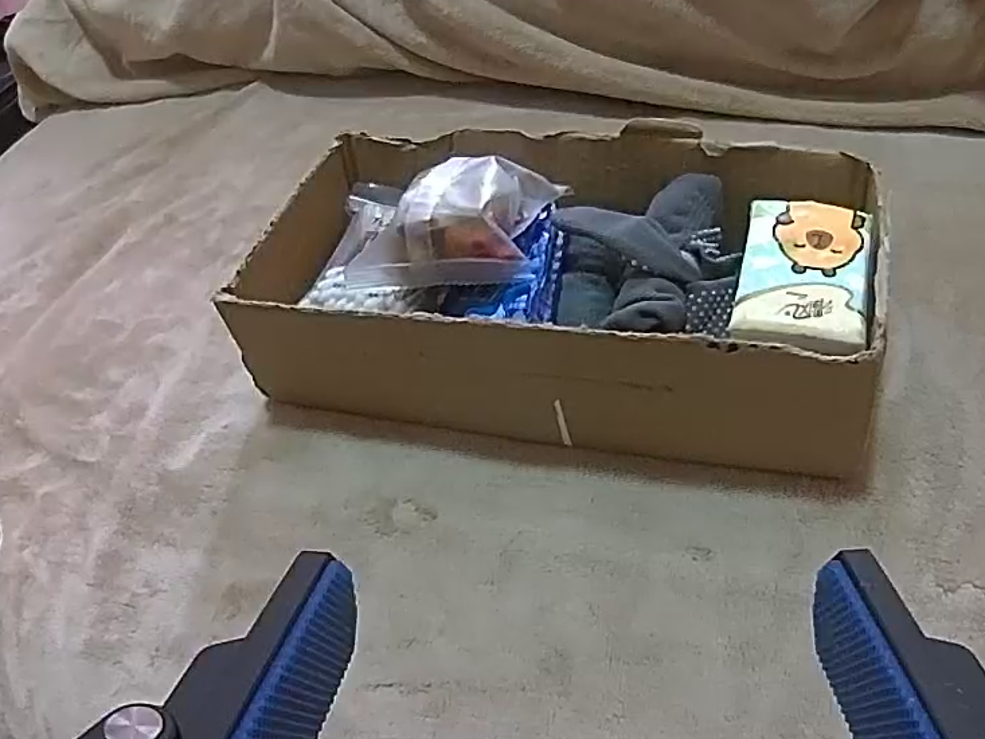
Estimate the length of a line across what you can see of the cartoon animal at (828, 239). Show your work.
Physical span ~ 3.3 cm
Opposite edges: (774, 233), (862, 244)
Span in the image = sqrt((862 - 774)**2 + (244 - 233)**2) = 89 px
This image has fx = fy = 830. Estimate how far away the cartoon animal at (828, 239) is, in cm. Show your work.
Distance from the camera = focal length * physical span / span in the image = 830 * 3.3 / 89 = 30.8 cm
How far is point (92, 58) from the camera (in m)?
0.672
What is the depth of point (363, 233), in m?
0.368
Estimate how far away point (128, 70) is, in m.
0.670
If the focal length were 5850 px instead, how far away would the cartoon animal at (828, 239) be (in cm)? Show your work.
Distance from the camera = focal length * physical span / span in the image = 5850 * 3.3 / 89 = 216.9 cm
